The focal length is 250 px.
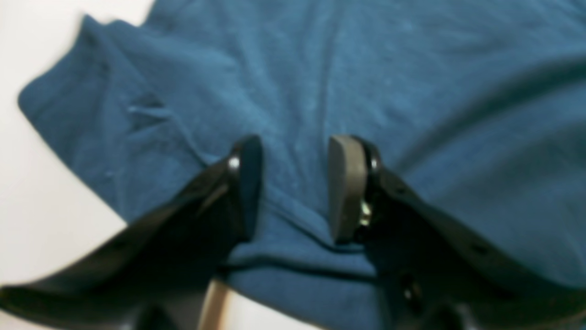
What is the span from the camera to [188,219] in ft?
0.24

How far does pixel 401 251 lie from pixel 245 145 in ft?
0.22

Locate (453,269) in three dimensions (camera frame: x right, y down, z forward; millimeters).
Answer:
(37, 24, 59)

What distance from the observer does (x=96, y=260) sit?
0.05 meters

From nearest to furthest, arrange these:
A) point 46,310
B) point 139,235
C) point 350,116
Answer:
1. point 46,310
2. point 139,235
3. point 350,116

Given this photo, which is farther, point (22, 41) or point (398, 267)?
point (22, 41)

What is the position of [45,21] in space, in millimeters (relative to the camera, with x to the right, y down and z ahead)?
(-170, -99, 163)

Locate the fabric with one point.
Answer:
(412,92)

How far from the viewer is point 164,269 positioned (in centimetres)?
6.3

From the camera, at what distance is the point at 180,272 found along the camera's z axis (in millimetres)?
69

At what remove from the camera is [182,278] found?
70mm

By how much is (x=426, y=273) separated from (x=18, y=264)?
0.608ft

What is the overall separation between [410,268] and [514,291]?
3.0 centimetres

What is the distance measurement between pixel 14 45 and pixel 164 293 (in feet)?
0.70

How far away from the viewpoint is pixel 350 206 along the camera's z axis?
89 mm

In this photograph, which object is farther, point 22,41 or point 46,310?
point 22,41

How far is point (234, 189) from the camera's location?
9.0cm

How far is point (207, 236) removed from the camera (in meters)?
0.08
